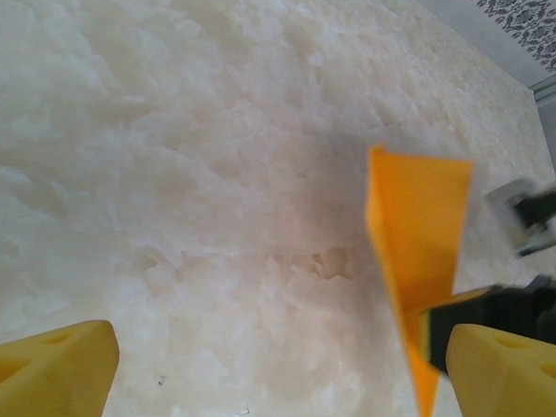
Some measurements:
Q1. the point at (267, 199) vs the point at (418, 49), which is further away
A1. the point at (418, 49)

Q2. Going by depth from the camera, is the point at (50, 124) the nearer one relative to the point at (262, 340)?
A2. yep

Q3. Camera-to-point at (157, 182) range? [millimetres]
A3. about 234 millimetres

Q4. What's the depth to the point at (80, 33)? [millimetres]
A4. about 233 millimetres

